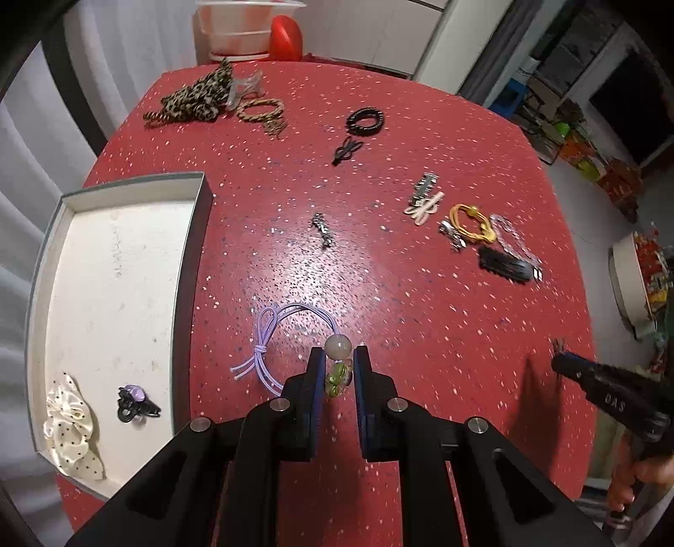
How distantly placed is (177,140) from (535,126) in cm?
253.7

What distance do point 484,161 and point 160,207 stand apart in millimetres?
421

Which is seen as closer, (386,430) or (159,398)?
(386,430)

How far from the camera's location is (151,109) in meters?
0.25

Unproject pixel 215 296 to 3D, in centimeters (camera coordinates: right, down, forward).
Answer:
(-9.9, 0.6, 19.3)

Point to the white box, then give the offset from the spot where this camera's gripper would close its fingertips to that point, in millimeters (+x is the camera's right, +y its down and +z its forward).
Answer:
(127, 269), offset (-191, -51, 47)

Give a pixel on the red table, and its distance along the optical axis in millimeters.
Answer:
(379, 295), 218 millimeters

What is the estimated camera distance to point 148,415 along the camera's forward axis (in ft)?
0.49

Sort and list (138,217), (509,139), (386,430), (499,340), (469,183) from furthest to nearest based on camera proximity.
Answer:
(509,139), (469,183), (499,340), (138,217), (386,430)

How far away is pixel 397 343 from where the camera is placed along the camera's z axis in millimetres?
208

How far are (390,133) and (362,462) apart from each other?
360 millimetres

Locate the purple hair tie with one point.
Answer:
(266, 335)

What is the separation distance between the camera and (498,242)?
0.27 m

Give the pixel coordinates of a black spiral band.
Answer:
(365, 121)

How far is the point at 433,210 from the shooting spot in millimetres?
256

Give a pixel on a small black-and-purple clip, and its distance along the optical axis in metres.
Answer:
(135, 402), 0.137 metres

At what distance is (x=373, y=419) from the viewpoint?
0.233 feet

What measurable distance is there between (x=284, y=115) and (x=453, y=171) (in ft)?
0.73

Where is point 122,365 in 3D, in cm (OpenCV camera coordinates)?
(-18.1, 6.4, 15.5)

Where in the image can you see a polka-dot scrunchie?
(72, 425)

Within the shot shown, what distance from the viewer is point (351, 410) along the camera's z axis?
186 mm

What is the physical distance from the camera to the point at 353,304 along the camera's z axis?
0.693 ft
